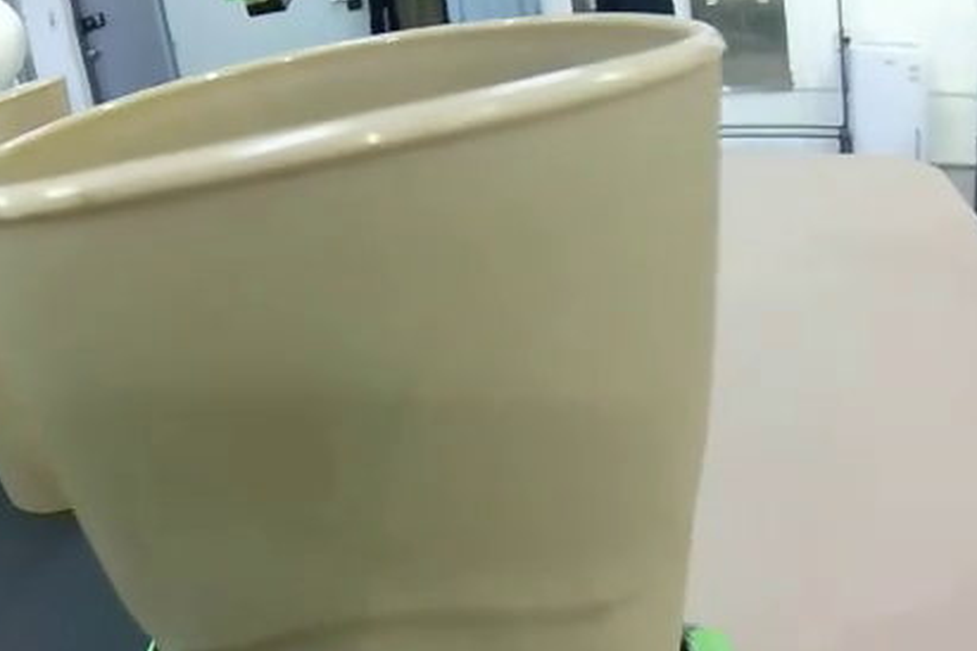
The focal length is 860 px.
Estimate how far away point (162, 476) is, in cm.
6.9
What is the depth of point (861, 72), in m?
3.027
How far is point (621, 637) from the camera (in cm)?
8.8
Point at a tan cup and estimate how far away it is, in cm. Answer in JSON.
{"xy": [353, 317], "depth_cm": 6.0}
